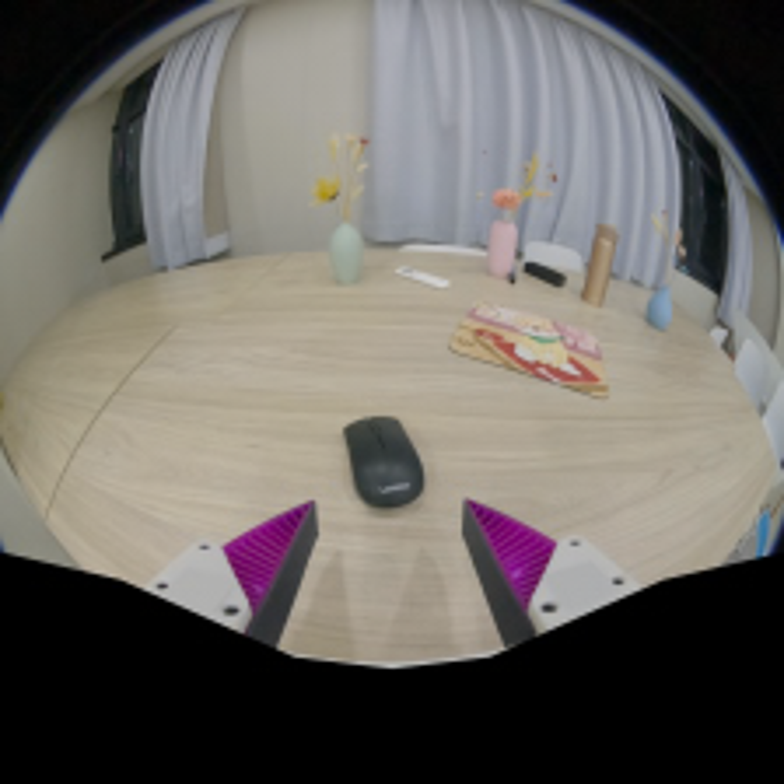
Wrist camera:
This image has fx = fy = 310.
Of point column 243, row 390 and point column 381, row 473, point column 381, row 473 is higher.
